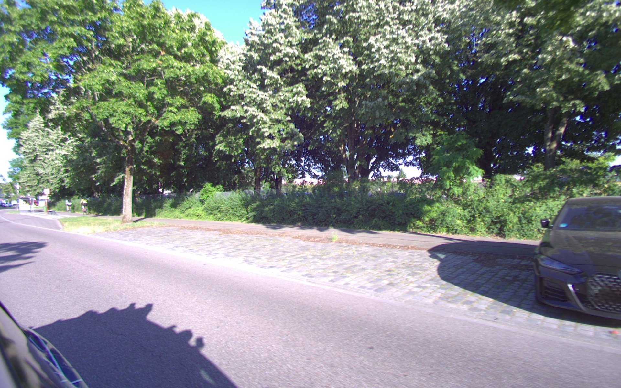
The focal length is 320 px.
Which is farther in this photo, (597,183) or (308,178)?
(308,178)

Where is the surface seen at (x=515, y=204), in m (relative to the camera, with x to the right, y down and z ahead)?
(7.34, 0.40, 11.29)

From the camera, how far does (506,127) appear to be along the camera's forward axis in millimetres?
15455

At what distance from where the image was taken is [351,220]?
45.4ft

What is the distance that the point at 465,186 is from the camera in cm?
1234

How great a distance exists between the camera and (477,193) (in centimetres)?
1196

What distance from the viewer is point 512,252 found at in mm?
8137

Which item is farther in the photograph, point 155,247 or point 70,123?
point 70,123

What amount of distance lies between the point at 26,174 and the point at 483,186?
62393 mm

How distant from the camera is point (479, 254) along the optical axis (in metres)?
8.25

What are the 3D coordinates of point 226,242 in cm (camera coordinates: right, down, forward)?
(-303, 184, 1237)

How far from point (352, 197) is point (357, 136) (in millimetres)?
4378

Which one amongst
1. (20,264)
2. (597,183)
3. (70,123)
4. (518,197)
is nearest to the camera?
(20,264)

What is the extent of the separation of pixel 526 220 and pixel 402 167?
1982 cm

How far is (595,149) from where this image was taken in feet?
58.2

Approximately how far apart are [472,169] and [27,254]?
1524 centimetres

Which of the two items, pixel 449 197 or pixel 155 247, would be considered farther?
pixel 449 197

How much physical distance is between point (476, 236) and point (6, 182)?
69.0 m

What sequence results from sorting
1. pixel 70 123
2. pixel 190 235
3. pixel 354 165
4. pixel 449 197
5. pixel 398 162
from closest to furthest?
pixel 449 197, pixel 190 235, pixel 354 165, pixel 70 123, pixel 398 162

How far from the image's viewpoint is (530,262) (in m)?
7.30

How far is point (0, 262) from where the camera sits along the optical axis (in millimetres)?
8655

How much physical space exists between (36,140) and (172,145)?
110ft

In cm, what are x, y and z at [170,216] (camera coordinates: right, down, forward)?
(-1042, 173, 2485)
